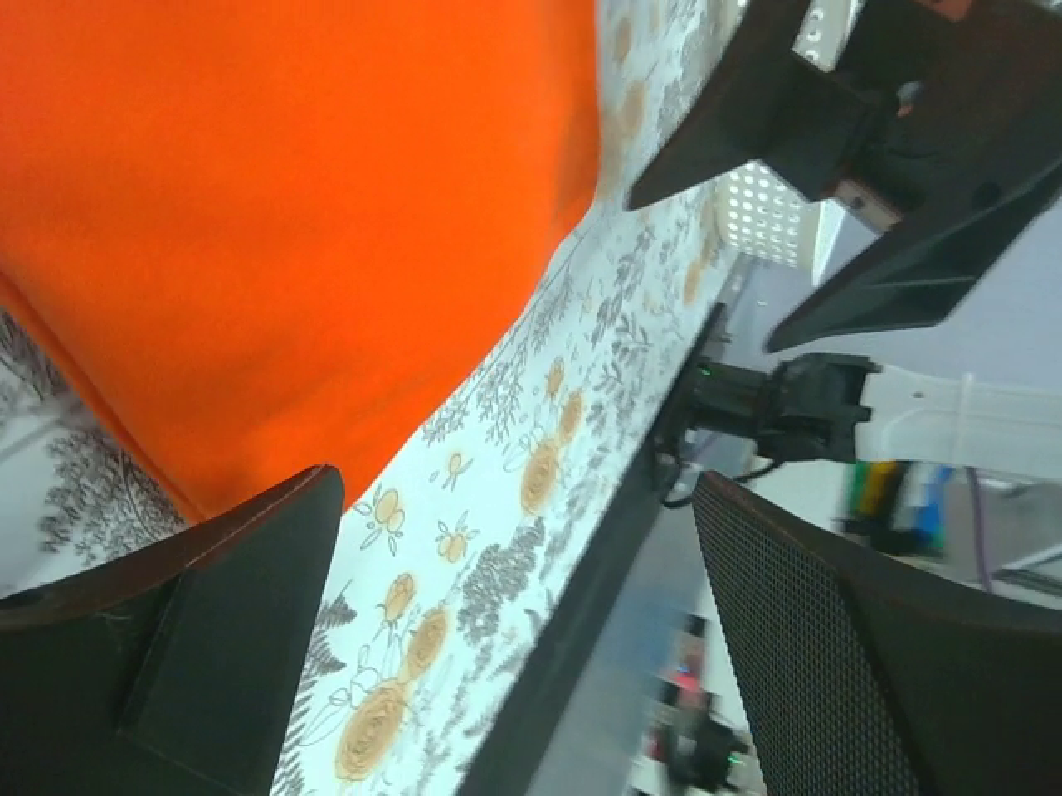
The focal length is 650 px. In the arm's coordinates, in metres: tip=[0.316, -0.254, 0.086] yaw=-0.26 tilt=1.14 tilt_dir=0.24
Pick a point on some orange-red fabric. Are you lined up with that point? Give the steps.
Orange-red fabric: pixel (282, 214)
Going straight down, the gripper lands at: (315, 426)
Offset right in the image ~ -0.001 m
Offset up in the image ~ 0.057 m
Image right, in the arm's axes = (cos(yaw), sin(yaw)) = (cos(-0.26), sin(-0.26)) = (0.966, -0.257)
Image up, in the arm's axes = (-sin(yaw), cos(yaw)) = (0.257, 0.966)
Move = offset right * image right + offset up * image up = -0.001 * (0.966, -0.257) + 0.057 * (0.257, 0.966) = (0.014, 0.055) m
New position = tip + move = (0.316, -0.254) + (0.014, 0.055) = (0.330, -0.199) m
Length of the move = sqrt(0.014**2 + 0.055**2) = 0.057 m
Lined up (within 0.02 m)? 0.057 >= 0.02, so no
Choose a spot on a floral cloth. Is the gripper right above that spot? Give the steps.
Floral cloth: pixel (458, 551)
Going straight down, the gripper lands at: (315, 426)
Offset right in the image ~ 0.084 m
Offset up in the image ~ -0.102 m
Image right, in the arm's axes = (cos(yaw), sin(yaw)) = (cos(-0.26), sin(-0.26)) = (0.966, -0.257)
Image up, in the arm's axes = (-sin(yaw), cos(yaw)) = (0.257, 0.966)
Move = offset right * image right + offset up * image up = 0.084 * (0.966, -0.257) + (-0.102) * (0.257, 0.966) = (0.055, -0.120) m
New position = tip + move = (0.316, -0.254) + (0.055, -0.120) = (0.371, -0.374) m
Length of the move = sqrt(0.055**2 + (-0.120)**2) = 0.132 m
Lined up (within 0.02 m)? 0.132 >= 0.02, so no
